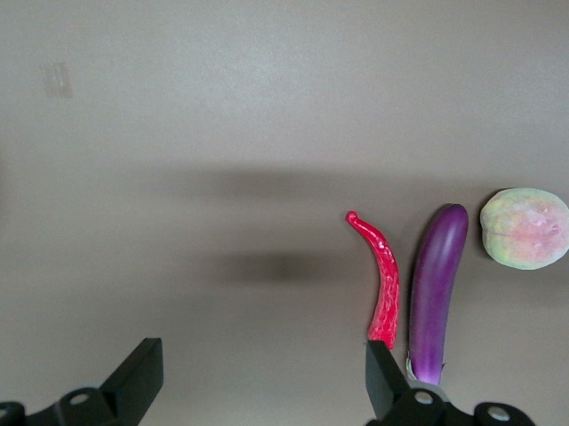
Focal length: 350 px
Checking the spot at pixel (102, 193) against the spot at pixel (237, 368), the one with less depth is the spot at pixel (102, 193).
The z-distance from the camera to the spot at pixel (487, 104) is 33.2 centimetres.
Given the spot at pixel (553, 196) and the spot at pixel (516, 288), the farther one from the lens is the spot at pixel (516, 288).
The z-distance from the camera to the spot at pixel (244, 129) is 32.2 centimetres.
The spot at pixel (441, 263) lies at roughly 33.7 centimetres from the camera.
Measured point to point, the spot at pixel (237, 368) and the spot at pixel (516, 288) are 32.9 centimetres apart.
